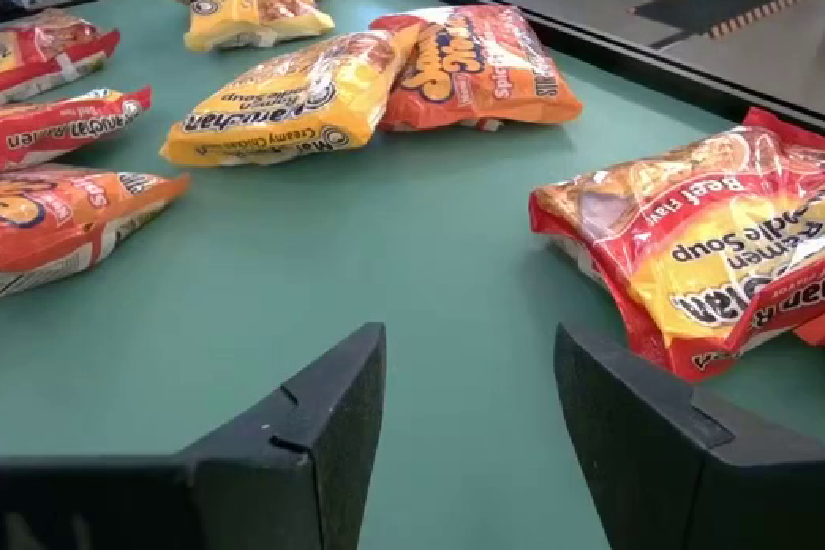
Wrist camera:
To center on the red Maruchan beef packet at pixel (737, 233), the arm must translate right.
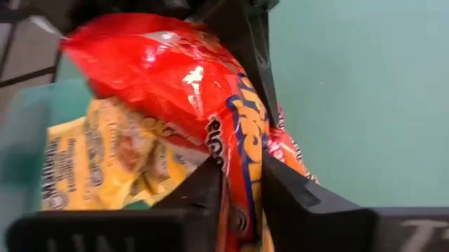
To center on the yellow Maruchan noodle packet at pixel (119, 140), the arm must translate left.
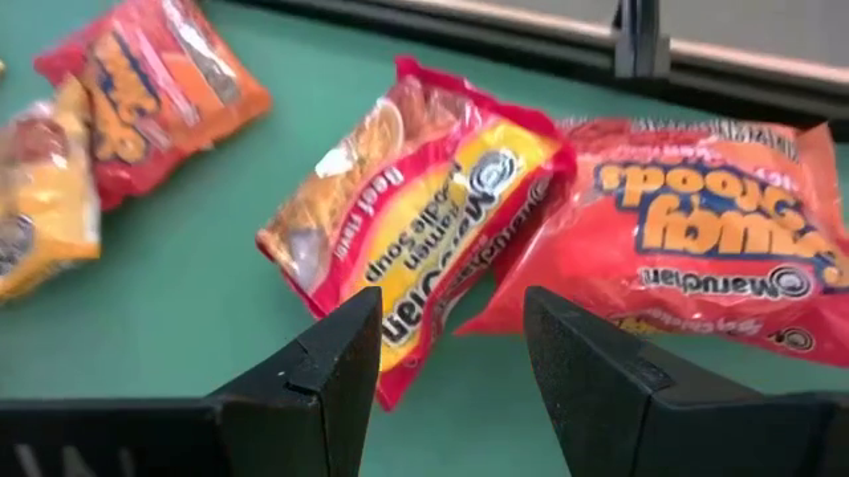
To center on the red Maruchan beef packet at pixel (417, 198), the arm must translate left.
